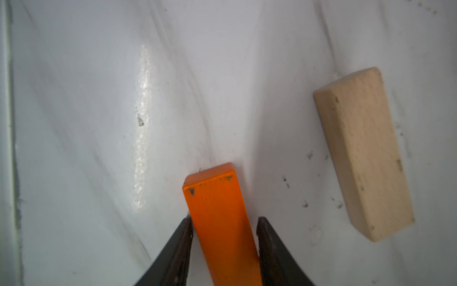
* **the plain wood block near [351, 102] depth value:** 0.081 metres
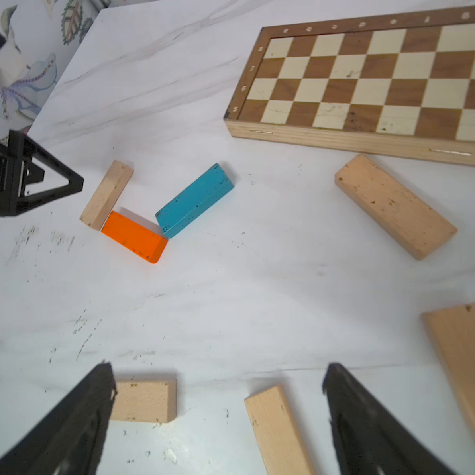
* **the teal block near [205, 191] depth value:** 0.285 metres
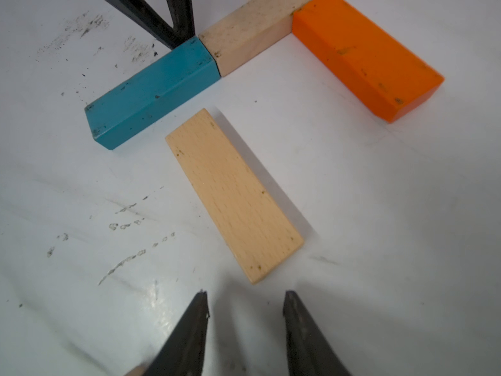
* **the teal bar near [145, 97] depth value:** 0.135 metres
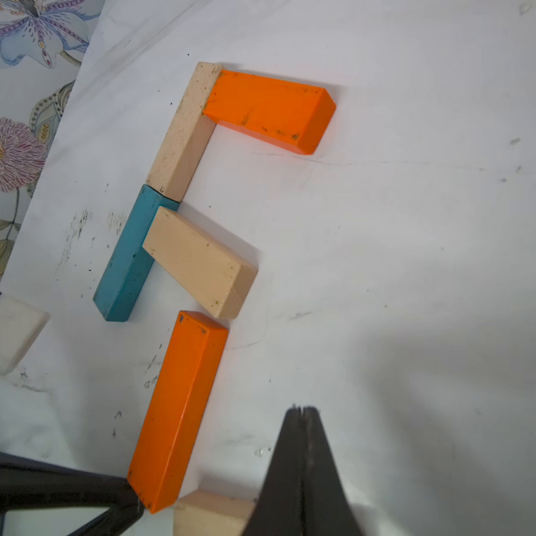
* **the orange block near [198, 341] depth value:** 0.153 metres
